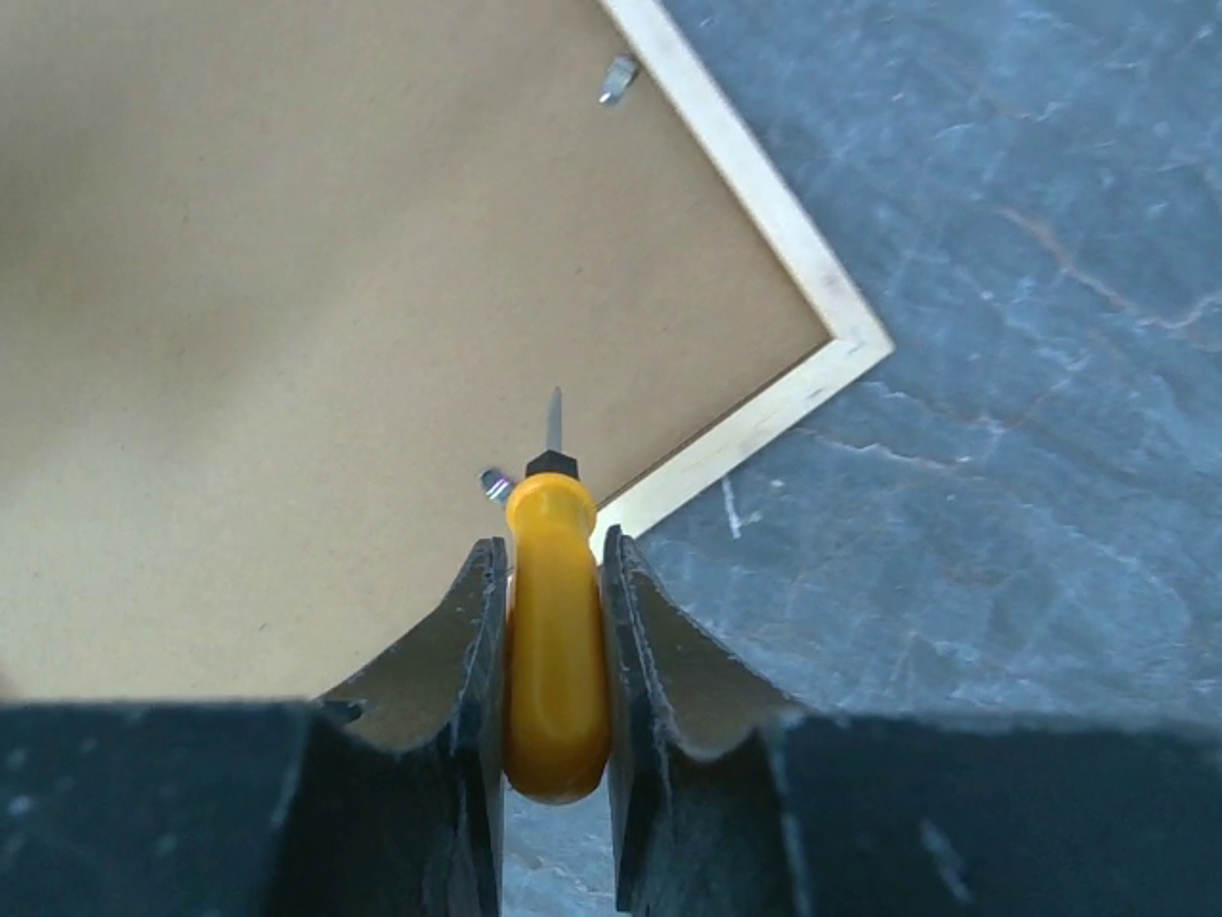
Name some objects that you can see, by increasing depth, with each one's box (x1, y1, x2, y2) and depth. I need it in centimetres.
1. small metal clip: [598, 53, 640, 107]; 27.8 cm
2. small metal clip: [479, 468, 516, 506]; 28.4 cm

